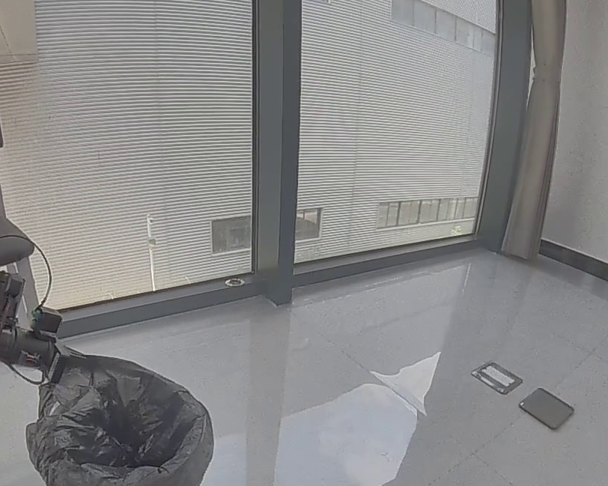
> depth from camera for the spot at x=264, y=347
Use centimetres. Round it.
Approximately 108 cm.
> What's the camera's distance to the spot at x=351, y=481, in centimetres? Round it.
Approximately 66 cm.
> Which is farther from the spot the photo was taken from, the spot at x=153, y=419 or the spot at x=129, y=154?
The spot at x=129, y=154.
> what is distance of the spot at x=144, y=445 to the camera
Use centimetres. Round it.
Approximately 49 cm.
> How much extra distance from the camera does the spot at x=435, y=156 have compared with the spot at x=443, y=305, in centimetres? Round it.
Approximately 43 cm.
